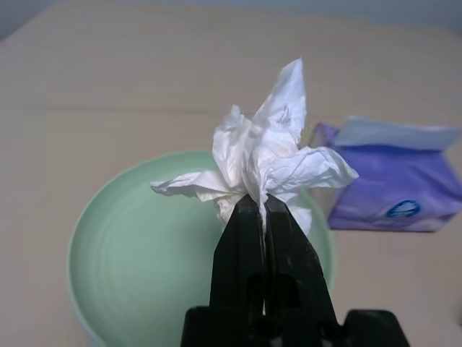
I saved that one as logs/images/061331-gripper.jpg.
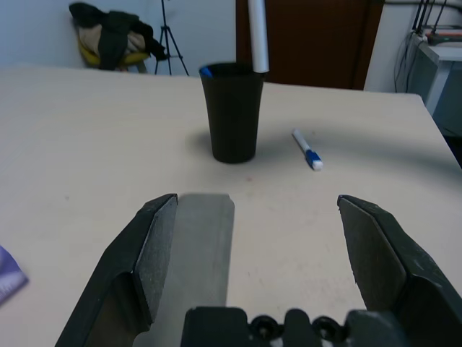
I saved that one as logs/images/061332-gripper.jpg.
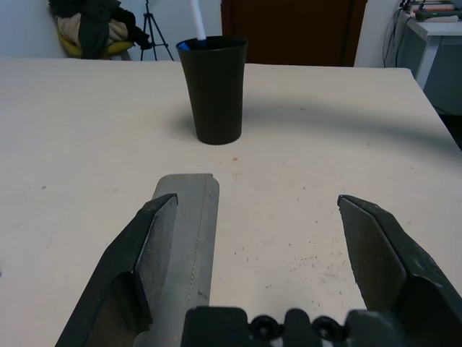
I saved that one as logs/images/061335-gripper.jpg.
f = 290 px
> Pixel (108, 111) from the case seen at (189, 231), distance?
~35.3 cm
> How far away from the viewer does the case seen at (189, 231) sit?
~20.6 cm
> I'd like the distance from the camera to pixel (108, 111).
~47.3 cm
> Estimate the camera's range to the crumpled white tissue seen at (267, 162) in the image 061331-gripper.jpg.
~12.3 cm
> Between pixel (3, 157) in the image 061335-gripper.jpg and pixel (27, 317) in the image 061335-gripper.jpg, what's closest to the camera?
Pixel (27, 317) in the image 061335-gripper.jpg
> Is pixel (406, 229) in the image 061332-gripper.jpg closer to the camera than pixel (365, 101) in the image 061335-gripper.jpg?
Yep
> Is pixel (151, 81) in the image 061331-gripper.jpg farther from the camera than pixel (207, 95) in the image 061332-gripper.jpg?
Yep
